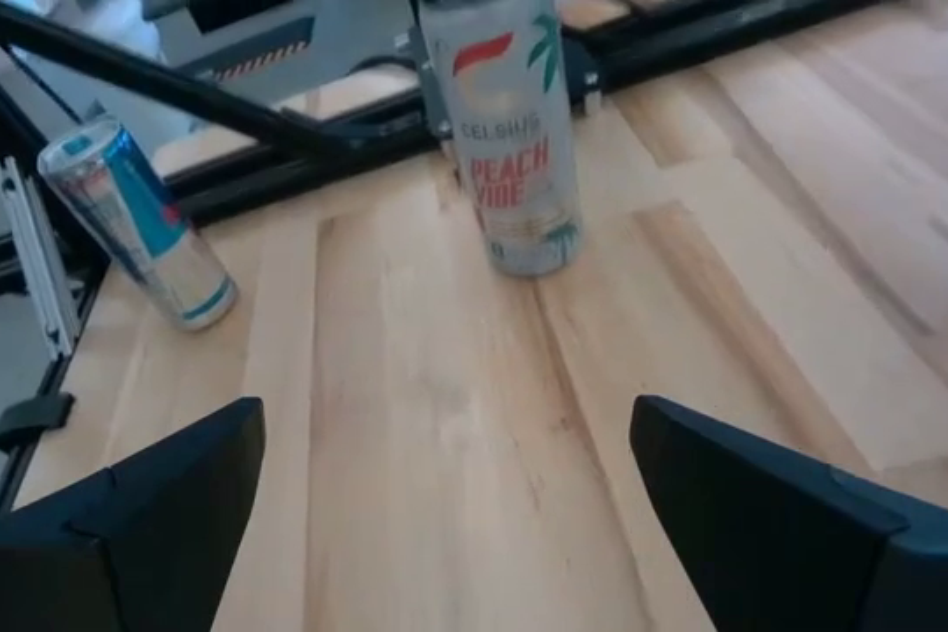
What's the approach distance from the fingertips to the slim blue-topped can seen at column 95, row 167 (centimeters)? About 21.7cm along the axis.
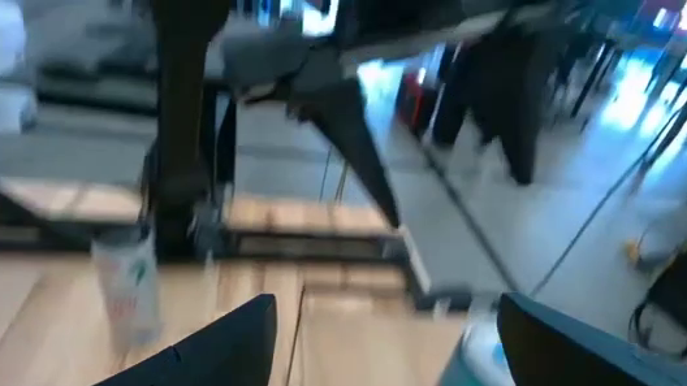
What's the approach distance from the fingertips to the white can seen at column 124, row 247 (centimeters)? About 29.4cm along the axis.
